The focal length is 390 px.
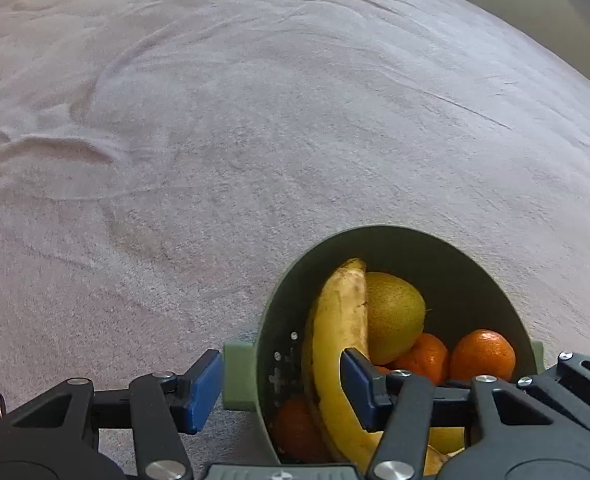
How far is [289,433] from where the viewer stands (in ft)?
0.670

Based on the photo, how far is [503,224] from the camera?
0.412 m

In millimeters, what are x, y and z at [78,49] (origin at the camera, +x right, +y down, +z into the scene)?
(-292, -267, 427)

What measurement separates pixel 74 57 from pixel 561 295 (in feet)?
2.212

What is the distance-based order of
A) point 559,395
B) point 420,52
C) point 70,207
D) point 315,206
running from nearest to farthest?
point 559,395
point 70,207
point 315,206
point 420,52

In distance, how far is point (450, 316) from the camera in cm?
27.5

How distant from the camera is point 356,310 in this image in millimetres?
213

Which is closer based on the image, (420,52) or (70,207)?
(70,207)

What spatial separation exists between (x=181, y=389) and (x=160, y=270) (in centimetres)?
18.2

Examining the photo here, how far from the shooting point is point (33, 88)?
364mm

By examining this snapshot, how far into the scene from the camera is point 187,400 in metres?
0.101

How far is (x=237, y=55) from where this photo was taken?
0.482m

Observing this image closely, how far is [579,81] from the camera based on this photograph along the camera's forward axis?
1.027 meters

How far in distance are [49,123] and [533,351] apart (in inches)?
18.98

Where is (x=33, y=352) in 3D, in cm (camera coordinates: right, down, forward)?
(-17.9, 7.5, 21.4)

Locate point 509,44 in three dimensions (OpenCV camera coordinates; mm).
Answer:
(647, -597, 935)

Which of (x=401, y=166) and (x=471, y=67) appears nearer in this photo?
(x=401, y=166)

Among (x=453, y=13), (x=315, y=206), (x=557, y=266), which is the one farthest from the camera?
(x=453, y=13)

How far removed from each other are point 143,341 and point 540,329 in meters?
0.368

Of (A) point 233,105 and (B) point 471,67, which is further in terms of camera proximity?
(B) point 471,67

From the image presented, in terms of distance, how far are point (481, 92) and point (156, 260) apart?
2.081 ft

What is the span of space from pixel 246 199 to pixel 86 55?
12.85 inches

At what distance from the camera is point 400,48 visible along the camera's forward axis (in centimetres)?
63.5
